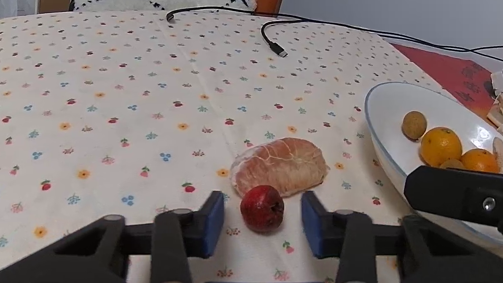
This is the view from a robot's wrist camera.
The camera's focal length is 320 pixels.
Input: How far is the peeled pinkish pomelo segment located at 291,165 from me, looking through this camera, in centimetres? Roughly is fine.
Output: approx. 20 centimetres
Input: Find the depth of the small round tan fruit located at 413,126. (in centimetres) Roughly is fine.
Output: approx. 27 centimetres
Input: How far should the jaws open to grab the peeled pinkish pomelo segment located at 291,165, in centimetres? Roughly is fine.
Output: approx. 4 centimetres
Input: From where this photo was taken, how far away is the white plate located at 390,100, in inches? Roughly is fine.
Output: approx. 11 inches
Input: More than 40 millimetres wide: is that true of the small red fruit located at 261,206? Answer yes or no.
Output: no
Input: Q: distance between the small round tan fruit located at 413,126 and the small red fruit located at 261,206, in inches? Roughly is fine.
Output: approx. 7 inches
